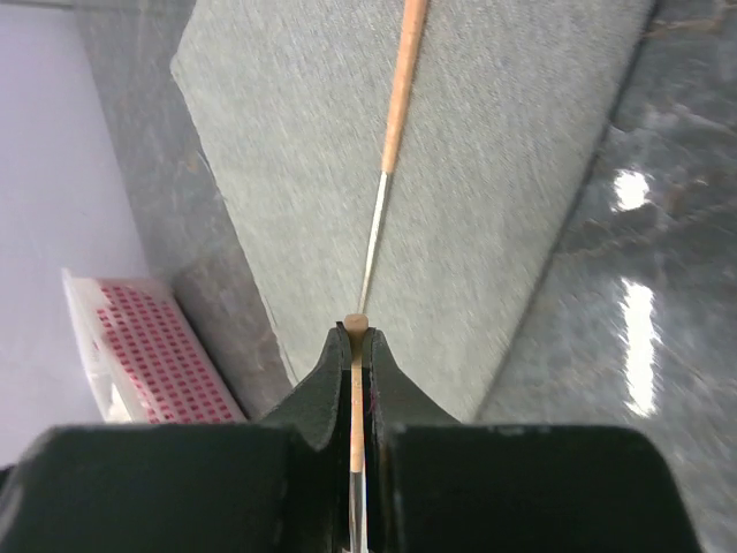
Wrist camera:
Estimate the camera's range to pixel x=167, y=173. 468 millimetres.
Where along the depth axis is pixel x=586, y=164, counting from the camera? 154 millimetres.
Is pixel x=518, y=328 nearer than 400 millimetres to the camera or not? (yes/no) Yes.
